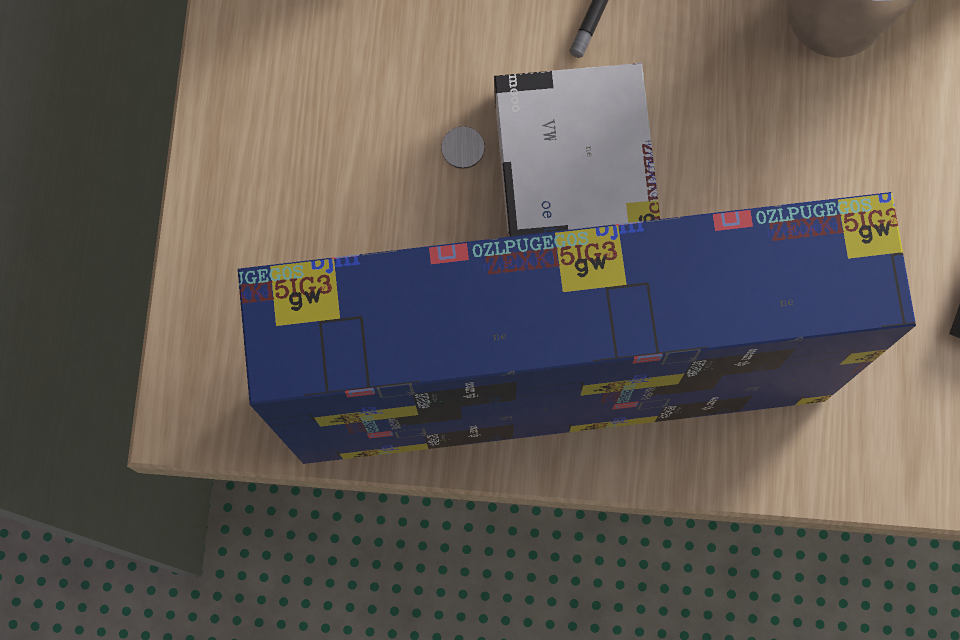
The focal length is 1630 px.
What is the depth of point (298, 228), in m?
0.829
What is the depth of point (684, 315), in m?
0.633
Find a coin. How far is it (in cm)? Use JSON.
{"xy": [463, 147], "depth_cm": 83.6}
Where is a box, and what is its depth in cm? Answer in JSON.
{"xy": [575, 149], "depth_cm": 80.9}
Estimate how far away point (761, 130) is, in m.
0.838
